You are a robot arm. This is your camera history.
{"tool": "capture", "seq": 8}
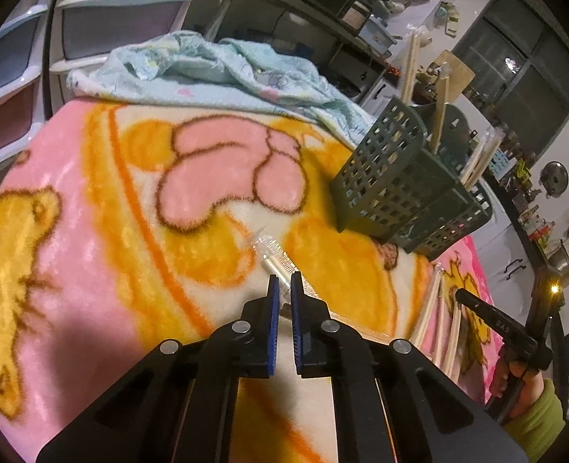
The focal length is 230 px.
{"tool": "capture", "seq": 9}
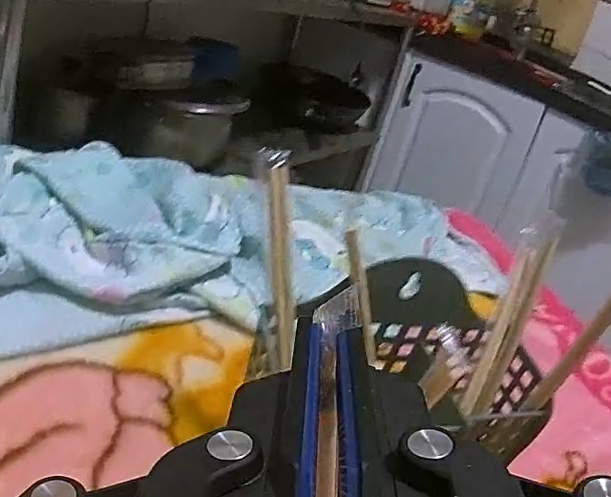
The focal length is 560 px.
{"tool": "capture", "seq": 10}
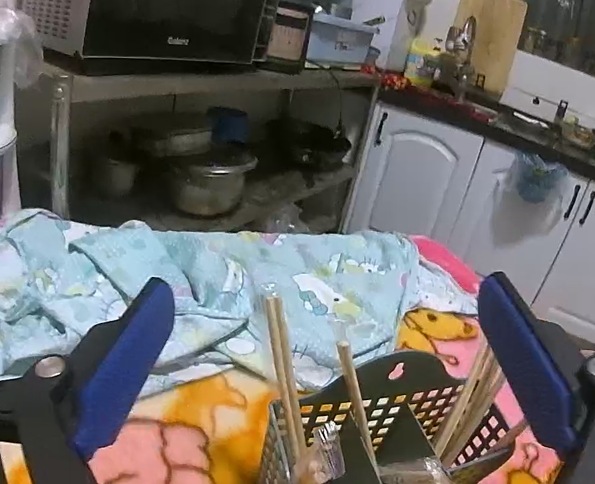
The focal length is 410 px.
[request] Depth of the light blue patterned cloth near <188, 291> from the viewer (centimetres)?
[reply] ~44.3 centimetres.
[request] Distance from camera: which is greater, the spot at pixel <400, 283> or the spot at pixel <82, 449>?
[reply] The spot at pixel <400, 283>.
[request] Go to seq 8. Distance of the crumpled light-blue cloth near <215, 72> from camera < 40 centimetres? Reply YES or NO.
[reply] YES.
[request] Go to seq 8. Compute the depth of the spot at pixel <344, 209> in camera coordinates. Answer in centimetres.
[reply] ~21.3 centimetres.
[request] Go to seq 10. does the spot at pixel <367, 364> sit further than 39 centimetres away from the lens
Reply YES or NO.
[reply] NO.
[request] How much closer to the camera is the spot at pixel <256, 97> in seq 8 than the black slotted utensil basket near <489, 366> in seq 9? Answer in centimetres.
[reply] 7.6 centimetres.
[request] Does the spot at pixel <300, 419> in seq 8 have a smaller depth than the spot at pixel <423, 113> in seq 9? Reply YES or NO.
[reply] YES.
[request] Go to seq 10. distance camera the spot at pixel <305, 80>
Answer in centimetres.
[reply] ~99.1 centimetres.
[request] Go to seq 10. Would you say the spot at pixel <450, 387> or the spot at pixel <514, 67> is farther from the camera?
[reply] The spot at pixel <514, 67>.
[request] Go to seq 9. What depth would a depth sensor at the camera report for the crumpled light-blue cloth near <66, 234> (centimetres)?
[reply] ~46.4 centimetres.
